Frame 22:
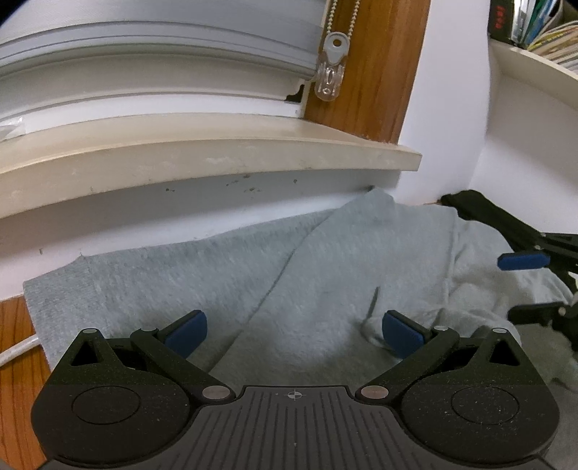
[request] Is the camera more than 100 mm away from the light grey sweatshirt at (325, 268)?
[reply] Yep.
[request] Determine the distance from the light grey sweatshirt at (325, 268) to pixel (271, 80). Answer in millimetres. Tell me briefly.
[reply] Looks like 232 mm.
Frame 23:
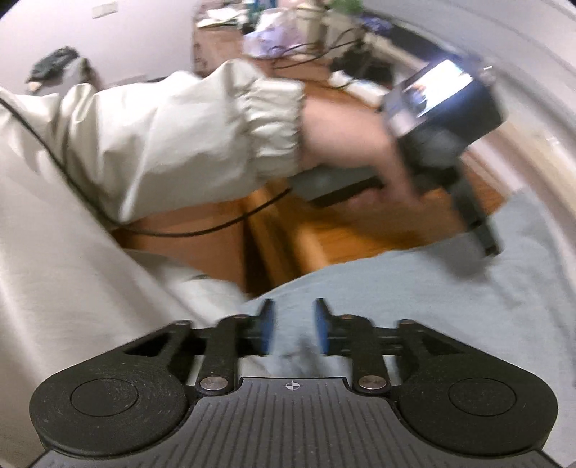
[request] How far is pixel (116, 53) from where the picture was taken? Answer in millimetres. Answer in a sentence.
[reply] It's 1299 mm away.
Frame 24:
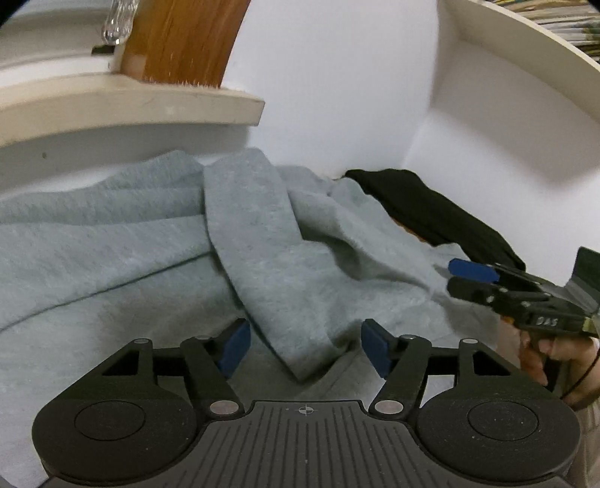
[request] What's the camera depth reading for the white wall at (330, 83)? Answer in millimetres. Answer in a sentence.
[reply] I'd say 333 mm.
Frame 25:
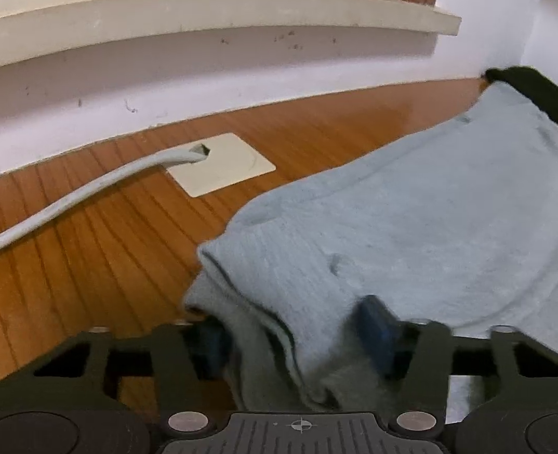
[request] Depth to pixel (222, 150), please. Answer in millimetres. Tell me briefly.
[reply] 272 mm from the camera.
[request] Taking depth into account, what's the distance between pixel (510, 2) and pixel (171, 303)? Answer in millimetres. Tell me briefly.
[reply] Around 779 mm.
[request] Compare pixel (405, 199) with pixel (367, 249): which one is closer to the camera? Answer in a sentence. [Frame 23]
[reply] Pixel (405, 199) is closer.
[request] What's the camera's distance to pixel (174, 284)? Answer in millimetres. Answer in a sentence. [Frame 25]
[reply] The camera is 178 mm from pixel (174, 284).
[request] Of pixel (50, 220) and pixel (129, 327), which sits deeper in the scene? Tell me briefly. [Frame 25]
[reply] Looks like pixel (50, 220).
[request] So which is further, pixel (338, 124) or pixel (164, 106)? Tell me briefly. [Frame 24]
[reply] Pixel (338, 124).
